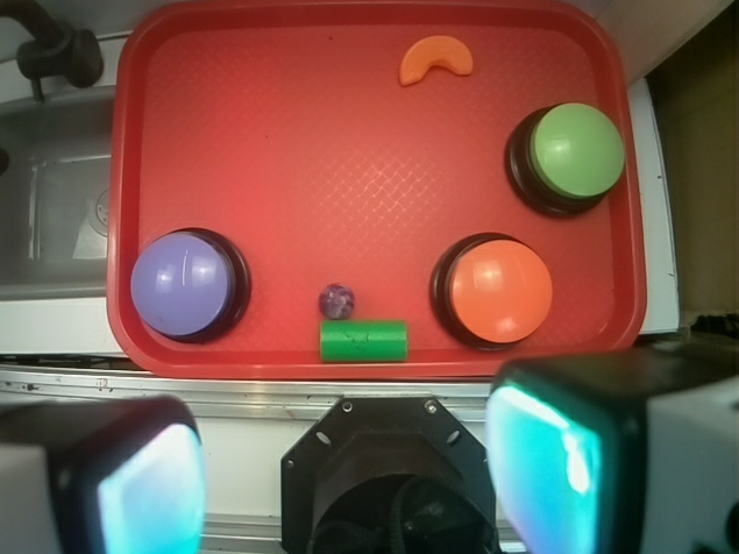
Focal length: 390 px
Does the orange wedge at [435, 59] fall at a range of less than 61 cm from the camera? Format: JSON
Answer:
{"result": true}
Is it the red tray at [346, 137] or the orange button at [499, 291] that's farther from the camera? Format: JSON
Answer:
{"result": "red tray"}
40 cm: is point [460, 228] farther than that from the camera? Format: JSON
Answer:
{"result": false}
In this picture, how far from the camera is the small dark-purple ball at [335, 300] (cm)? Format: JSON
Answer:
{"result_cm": 27.2}
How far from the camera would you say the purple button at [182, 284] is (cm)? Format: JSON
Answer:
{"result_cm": 24.8}
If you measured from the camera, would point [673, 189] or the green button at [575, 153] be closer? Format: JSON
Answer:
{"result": "green button at [575, 153]"}
